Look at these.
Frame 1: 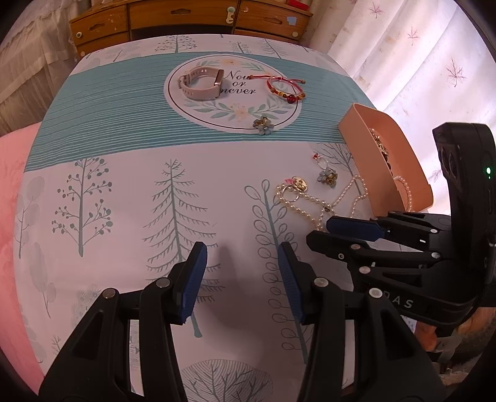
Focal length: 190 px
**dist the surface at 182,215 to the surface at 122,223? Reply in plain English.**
Somewhere around 5.7 centimeters.

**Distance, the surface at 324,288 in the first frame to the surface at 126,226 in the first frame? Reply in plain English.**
It's about 15.8 centimeters.

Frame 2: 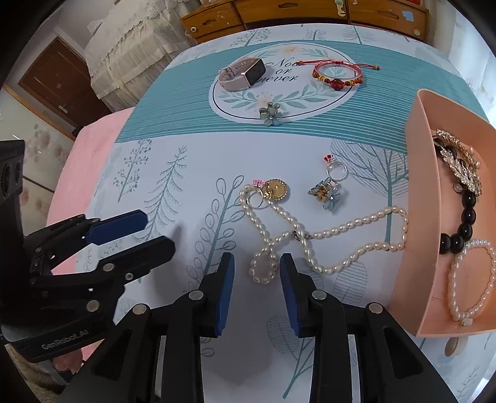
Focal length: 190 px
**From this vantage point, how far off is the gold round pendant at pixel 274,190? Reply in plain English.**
Looks like 14.8 centimeters.

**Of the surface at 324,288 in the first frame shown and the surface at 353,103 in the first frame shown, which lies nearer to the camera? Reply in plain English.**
Going with the surface at 324,288 in the first frame shown.

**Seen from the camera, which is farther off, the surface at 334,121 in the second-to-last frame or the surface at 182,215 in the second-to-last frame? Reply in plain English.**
the surface at 334,121 in the second-to-last frame

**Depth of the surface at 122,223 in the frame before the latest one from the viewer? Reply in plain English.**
It's about 14.5 centimeters away.

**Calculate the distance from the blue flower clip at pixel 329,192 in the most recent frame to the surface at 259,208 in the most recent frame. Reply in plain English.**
About 5.5 centimeters, straight-line.

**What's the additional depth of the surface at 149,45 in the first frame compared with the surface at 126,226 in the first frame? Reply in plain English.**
It's 12.8 centimeters deeper.

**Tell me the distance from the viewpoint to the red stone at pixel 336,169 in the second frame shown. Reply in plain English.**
Its depth is about 14.0 centimeters.

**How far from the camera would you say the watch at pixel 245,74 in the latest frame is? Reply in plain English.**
I'd estimate 18.3 centimeters.

